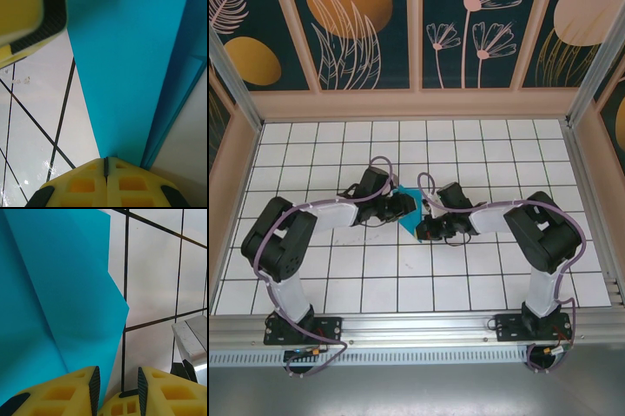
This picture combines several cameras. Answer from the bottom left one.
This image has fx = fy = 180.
### Please estimate the fingertips' distance from the grey metal block at (x=202, y=344). Answer in a sentence.
The gap between the jaw tips and the grey metal block at (x=202, y=344) is about 4.8 centimeters.

### Under 3 centimeters from my fingertips to the teal paper sheet at (x=41, y=291)?
no

